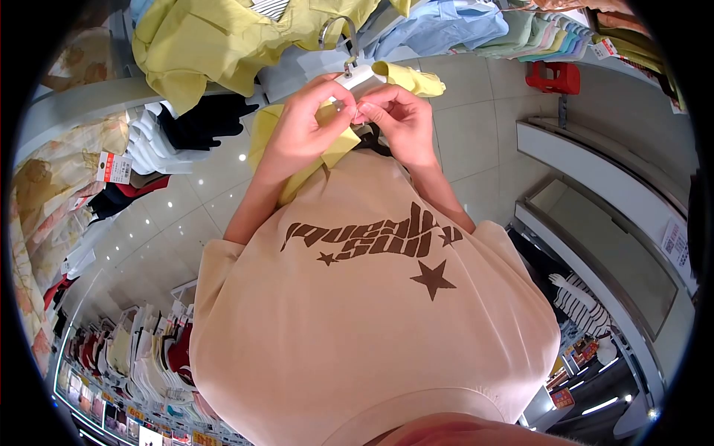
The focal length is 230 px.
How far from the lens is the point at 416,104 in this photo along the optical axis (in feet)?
0.835

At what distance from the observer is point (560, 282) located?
143.1 cm

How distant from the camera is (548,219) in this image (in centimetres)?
177.7

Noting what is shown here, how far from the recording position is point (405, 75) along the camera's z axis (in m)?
0.310

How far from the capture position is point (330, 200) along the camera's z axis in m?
0.312

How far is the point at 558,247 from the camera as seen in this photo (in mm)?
1605

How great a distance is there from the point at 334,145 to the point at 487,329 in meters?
0.306

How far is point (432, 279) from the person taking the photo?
21.7 centimetres

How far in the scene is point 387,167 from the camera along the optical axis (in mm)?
323

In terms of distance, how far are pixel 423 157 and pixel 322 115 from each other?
14.7cm

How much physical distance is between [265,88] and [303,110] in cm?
118.7

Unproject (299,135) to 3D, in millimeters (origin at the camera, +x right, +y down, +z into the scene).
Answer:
(-67, -105, 238)

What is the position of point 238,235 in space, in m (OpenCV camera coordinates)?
(-0.192, 0.013, 0.329)

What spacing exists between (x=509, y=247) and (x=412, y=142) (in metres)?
0.253

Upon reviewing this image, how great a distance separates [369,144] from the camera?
1.238 ft

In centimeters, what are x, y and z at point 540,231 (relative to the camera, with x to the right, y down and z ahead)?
(198.2, 4.1, 189.7)

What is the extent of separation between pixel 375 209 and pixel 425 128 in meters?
0.129

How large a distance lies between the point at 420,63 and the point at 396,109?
54.00 inches
